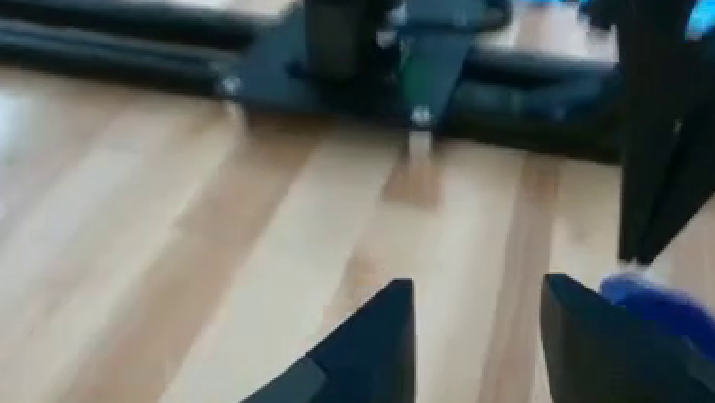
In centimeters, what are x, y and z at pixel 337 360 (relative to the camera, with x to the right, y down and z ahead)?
(-0.2, 1.9, 7.3)

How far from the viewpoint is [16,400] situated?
245 mm

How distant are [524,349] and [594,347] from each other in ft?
0.585

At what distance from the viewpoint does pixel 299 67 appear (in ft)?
1.215

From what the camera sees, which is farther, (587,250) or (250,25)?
(250,25)

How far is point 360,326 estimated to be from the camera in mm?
84

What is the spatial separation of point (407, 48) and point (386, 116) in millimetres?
76

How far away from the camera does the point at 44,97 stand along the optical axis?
411 millimetres

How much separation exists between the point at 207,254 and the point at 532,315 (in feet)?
0.503

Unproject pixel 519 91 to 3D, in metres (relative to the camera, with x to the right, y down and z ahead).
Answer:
(0.107, -0.073, 0.397)

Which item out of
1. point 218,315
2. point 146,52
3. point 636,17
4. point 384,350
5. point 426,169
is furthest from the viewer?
point 146,52

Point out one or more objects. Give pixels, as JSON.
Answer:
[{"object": "dark blue cup", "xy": [678, 320]}]

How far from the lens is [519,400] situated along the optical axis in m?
0.229

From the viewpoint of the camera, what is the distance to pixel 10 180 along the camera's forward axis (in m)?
0.349

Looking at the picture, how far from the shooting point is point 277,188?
33.2 cm

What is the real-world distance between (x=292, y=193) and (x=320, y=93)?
6.2cm

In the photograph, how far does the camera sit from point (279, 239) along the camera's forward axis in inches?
11.90

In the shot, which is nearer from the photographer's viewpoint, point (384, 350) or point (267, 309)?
point (384, 350)
